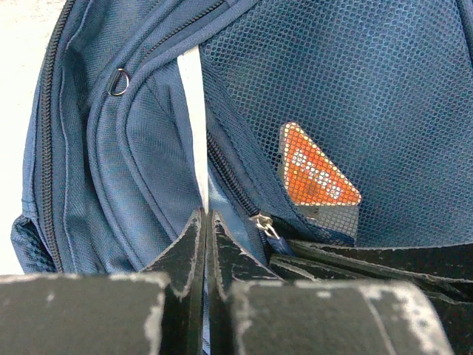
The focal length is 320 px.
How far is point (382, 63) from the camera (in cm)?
14.1
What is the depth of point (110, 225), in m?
0.17
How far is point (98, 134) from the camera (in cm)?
15.5
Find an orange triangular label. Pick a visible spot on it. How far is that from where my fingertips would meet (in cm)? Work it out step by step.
Where the fingertips would meet: pixel (207, 218), depth ≈ 14.9 cm
Orange triangular label: pixel (318, 186), depth ≈ 15.9 cm
Forward = object depth - fingertip depth = 15.9 - 14.9 = 1.0 cm
Right of the fingertips ≈ 5.5 cm
Down from the fingertips ≈ -1.4 cm
Distance = √(forward² + right² + down²) = √(1.0² + 5.5² + (-1.4)²) = 5.8 cm
